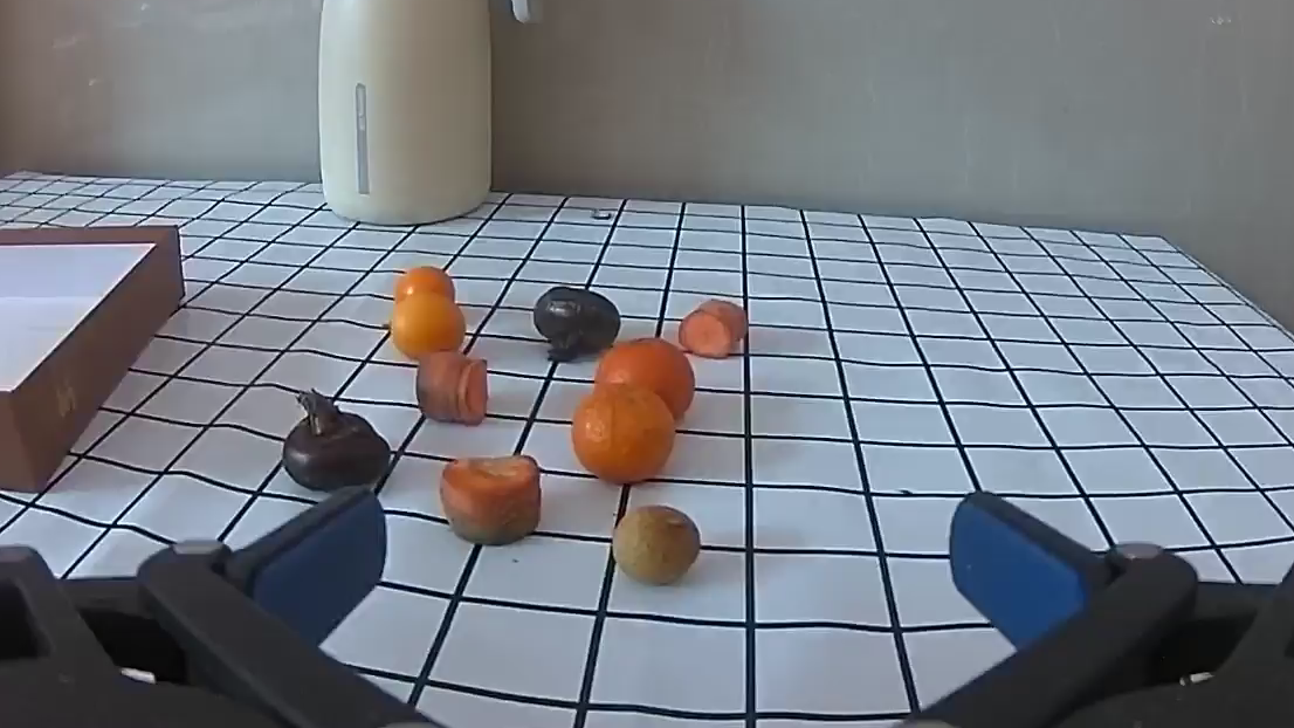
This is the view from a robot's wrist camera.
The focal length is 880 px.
Not the length, the width: how wide is the dark wrinkled fruit at (578, 322)?
a) 2.0 cm
b) 4.0 cm
b)
I'd like the distance from the camera to the cream thermos jug.
a) 41.5 cm
b) 58.4 cm
c) 82.1 cm
b)
Hey, how wide's the orange at (624, 427)?
a) 6.7 cm
b) 20.0 cm
c) 11.6 cm
d) 3.9 cm
d)
what is distance of the brown box to the camera
a) 14.4 cm
b) 30.5 cm
b)
Which is at a greater distance from the camera, the orange at (624, 427) or the dark wrinkled fruit at (578, 322)?
a) the orange
b) the dark wrinkled fruit
b)
